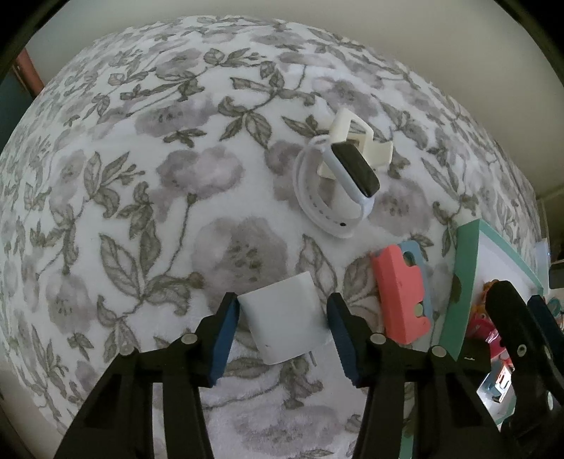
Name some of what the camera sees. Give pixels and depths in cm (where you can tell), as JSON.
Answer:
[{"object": "cream clip", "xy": [360, 145]}, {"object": "white smartwatch", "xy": [338, 191]}, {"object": "coral-and-blue block", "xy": [402, 293], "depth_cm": 12.4}, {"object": "white charger block", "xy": [287, 320], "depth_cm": 11.0}]

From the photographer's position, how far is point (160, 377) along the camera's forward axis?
0.062m

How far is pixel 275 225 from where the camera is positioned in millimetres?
145

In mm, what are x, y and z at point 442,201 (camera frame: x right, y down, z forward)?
(158, -40, 167)

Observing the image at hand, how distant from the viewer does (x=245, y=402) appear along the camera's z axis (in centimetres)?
11.7

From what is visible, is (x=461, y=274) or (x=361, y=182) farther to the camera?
(x=461, y=274)

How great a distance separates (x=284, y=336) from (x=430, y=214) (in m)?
0.163

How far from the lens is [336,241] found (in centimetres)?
14.8

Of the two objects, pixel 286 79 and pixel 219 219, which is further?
pixel 286 79

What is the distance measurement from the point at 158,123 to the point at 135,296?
0.149 meters

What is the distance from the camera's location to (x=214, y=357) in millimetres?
71

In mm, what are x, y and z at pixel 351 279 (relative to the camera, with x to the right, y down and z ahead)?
(49, 26, 143)

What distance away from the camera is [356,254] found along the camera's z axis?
14.7 cm

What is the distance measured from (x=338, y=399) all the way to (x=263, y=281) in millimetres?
105

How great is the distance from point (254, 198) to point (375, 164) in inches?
3.60

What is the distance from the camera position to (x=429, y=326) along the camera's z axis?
12.3 cm

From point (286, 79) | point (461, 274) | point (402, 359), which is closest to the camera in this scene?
point (402, 359)

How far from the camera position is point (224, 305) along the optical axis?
0.337 ft
